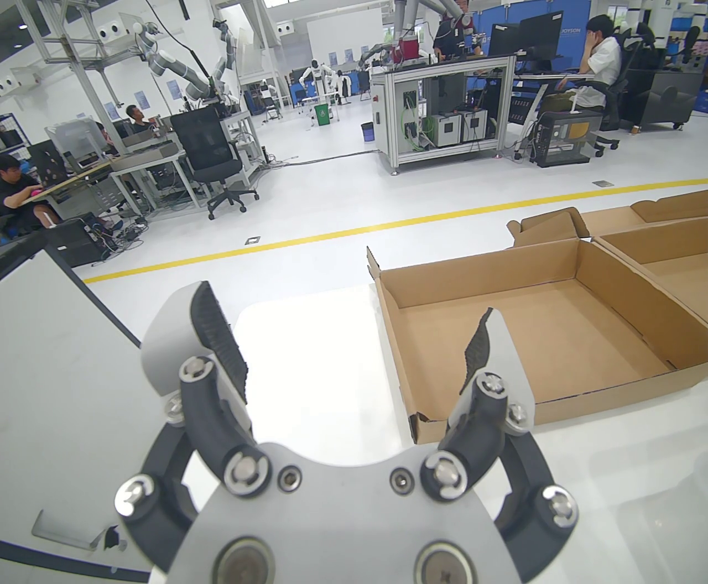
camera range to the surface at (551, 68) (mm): 2318
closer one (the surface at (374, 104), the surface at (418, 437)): surface at (418, 437)
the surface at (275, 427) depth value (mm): 317
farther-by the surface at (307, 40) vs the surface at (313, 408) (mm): 4855
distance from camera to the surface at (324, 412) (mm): 322
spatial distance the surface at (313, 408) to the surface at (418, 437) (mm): 139
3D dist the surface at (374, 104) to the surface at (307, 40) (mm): 4044
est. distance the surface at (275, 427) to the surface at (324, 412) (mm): 63
